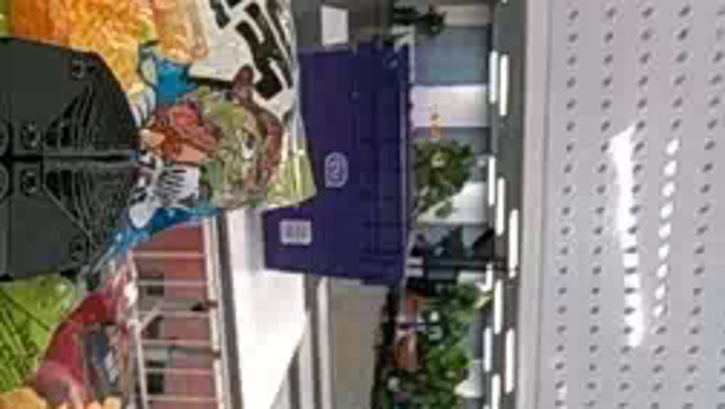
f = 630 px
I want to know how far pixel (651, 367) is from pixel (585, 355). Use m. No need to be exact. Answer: Around 0.05 m
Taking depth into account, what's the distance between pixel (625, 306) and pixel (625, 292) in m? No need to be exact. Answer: Around 0.01 m
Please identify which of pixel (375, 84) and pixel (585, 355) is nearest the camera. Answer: Pixel (585, 355)
